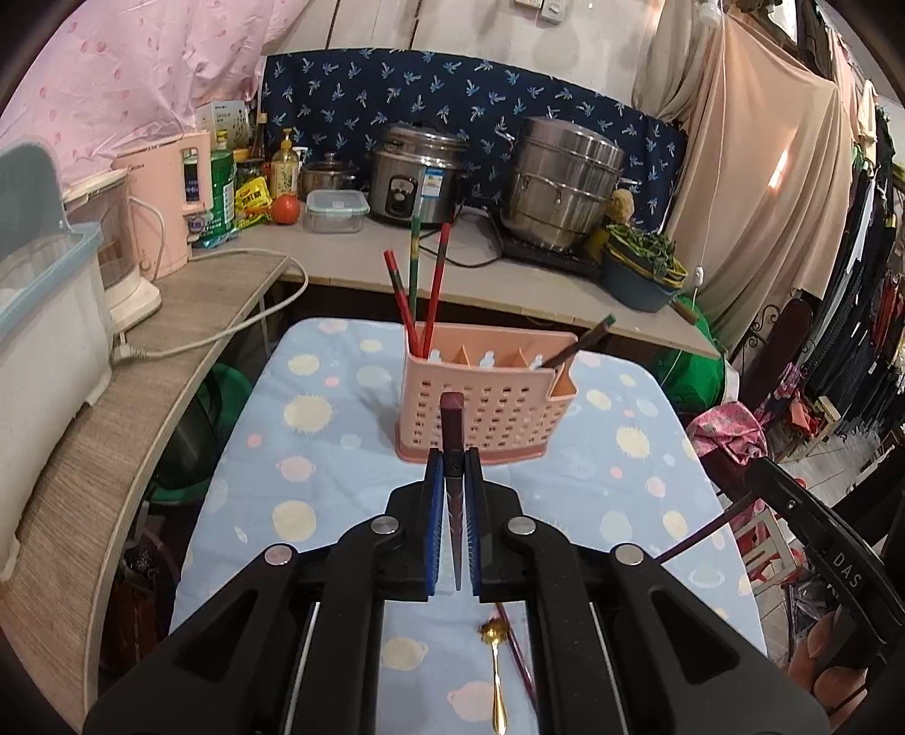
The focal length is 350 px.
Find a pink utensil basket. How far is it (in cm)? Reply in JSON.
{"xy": [516, 406], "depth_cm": 33.7}
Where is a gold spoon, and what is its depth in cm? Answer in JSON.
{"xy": [495, 631], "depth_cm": 23.8}
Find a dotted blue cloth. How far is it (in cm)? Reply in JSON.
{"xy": [309, 463], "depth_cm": 34.5}
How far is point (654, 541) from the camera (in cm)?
32.9
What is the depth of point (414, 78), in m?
0.765
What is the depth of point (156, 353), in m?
0.304
